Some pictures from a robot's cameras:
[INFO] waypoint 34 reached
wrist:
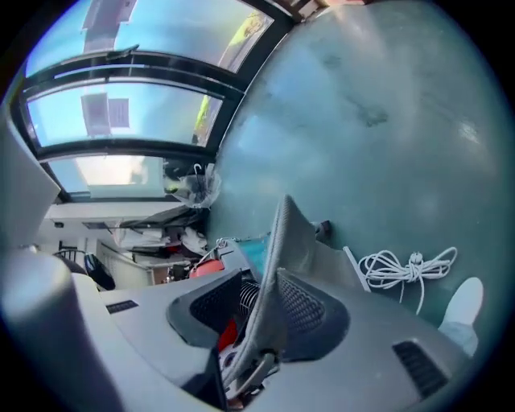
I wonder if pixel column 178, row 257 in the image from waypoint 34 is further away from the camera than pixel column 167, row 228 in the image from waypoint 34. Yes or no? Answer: yes
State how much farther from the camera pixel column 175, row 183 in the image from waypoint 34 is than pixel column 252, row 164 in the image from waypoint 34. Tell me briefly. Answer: Roughly 0.88 metres.
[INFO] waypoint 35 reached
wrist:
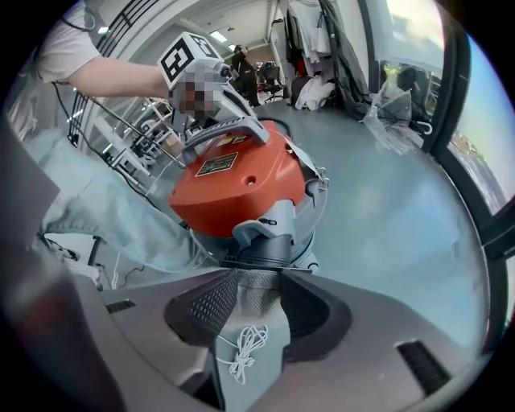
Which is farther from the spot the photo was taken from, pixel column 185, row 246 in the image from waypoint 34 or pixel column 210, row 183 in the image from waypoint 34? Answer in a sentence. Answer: Pixel column 185, row 246 in the image from waypoint 34 is further away.
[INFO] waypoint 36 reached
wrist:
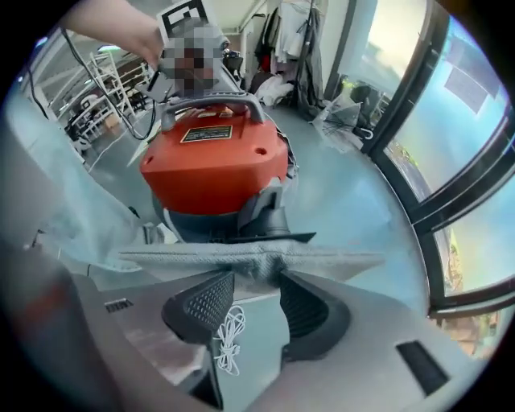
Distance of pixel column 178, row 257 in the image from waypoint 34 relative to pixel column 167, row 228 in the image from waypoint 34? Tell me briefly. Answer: Estimated: 0.69 metres.
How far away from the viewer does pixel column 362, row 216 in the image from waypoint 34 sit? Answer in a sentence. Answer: It's 0.28 metres away.
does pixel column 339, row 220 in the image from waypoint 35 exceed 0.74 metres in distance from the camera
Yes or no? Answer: no
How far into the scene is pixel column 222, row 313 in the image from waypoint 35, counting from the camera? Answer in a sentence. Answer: I'd estimate 0.08 metres.
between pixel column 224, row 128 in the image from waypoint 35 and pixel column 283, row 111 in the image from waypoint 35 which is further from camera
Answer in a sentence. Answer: Pixel column 283, row 111 in the image from waypoint 35 lies farther out.
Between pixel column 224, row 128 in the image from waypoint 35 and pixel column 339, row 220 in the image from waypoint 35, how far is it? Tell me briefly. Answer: Around 0.54 metres, point to point.
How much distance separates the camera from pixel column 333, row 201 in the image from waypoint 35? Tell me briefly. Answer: Depth: 0.52 metres.
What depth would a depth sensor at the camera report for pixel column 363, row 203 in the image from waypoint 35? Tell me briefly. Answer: Maybe 0.46 metres.
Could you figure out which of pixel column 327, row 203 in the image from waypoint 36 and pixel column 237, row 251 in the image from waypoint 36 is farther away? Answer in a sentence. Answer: Pixel column 327, row 203 in the image from waypoint 36 is more distant.
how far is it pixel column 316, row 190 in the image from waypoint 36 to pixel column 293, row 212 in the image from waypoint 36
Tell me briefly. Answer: Straight line: 0.21 metres.
